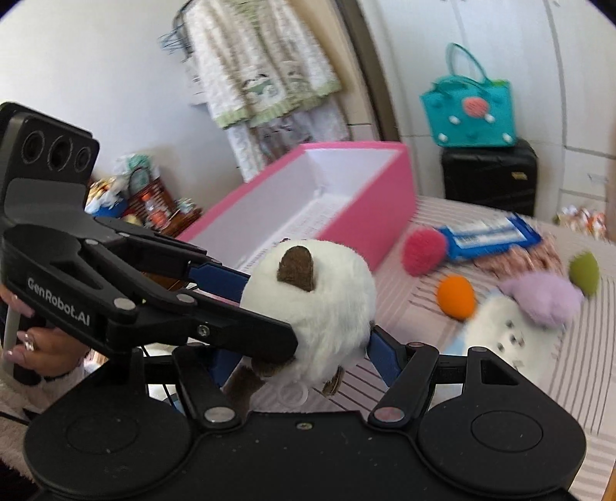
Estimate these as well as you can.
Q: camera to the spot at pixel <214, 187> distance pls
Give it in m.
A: That's 1.621 m.
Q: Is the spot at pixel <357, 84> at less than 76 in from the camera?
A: Yes
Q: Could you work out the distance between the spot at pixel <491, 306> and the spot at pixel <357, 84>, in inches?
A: Straight line: 48.4 in.
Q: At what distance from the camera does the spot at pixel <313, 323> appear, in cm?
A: 12.6 cm or so.
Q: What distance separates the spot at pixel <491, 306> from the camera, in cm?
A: 24.2 cm from the camera.
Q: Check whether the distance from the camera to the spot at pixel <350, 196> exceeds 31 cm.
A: Yes
